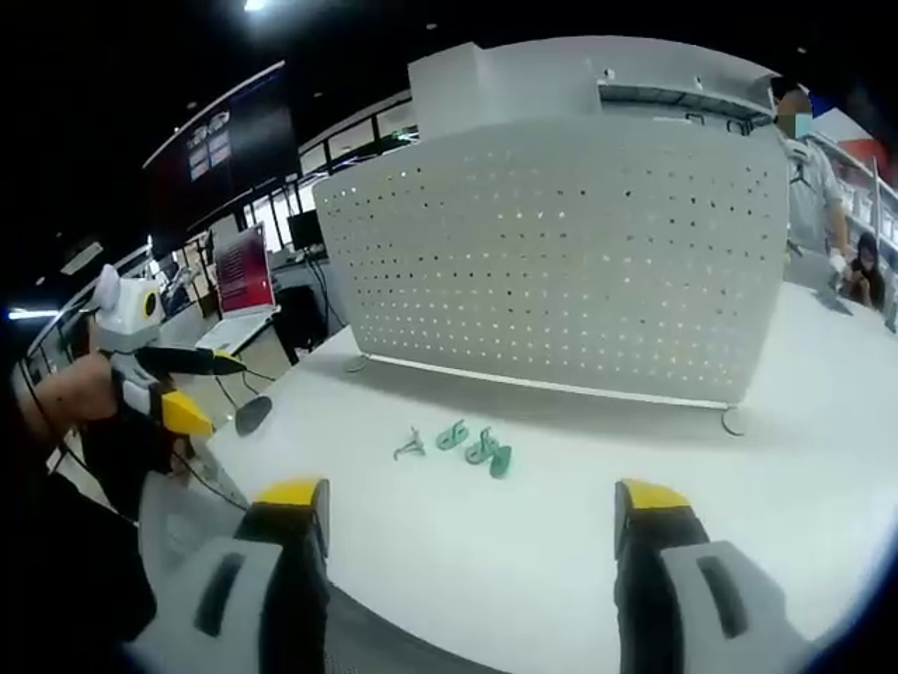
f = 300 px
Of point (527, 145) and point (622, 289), point (622, 289) is lower.
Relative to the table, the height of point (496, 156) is 33 centimeters.
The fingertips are 19 centimeters off the table.
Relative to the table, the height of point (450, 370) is 0 centimeters.
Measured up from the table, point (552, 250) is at 21 centimeters.
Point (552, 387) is 0 centimeters above the table.
